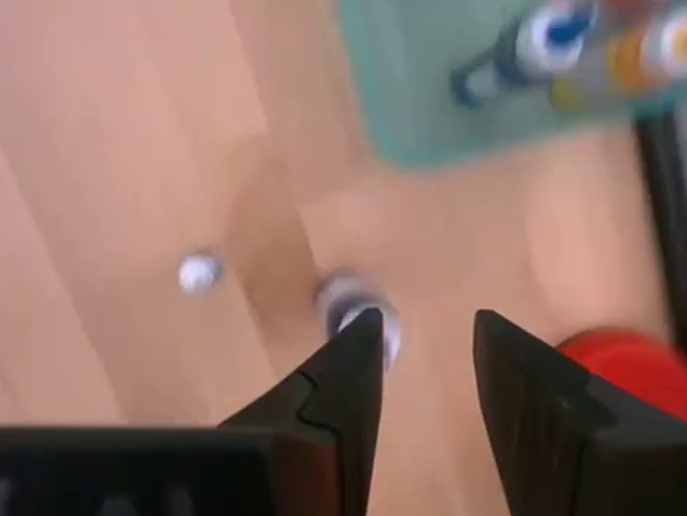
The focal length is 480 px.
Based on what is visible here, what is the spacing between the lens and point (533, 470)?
0.253ft

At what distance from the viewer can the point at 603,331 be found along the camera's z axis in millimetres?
333

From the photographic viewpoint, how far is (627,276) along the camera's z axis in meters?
0.331

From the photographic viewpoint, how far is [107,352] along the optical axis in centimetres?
29.3

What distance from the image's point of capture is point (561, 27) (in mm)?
214

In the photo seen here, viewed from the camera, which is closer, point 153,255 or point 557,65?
point 557,65

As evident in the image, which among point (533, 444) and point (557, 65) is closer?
point (533, 444)

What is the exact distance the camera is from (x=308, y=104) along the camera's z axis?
29.0cm

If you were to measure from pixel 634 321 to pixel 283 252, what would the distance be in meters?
0.260

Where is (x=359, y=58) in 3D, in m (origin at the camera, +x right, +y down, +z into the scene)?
(0.010, -0.121, 0.290)

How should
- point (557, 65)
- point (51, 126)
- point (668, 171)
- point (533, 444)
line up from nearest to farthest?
point (533, 444), point (557, 65), point (51, 126), point (668, 171)

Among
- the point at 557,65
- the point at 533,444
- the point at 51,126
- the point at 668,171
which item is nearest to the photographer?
the point at 533,444

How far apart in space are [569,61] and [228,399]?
0.268 meters

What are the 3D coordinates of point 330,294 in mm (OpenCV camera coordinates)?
(-7, 23, 303)

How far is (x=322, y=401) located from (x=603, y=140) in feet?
1.071

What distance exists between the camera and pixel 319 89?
28.9 centimetres

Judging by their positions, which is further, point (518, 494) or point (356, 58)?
point (356, 58)

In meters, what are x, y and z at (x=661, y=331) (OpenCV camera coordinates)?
(0.240, 0.056, 0.339)

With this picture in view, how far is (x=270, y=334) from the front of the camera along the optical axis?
304 mm

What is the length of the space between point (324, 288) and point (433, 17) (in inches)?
7.15

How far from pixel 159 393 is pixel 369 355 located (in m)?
0.256

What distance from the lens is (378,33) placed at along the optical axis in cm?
28.9

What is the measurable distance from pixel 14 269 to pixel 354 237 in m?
0.192
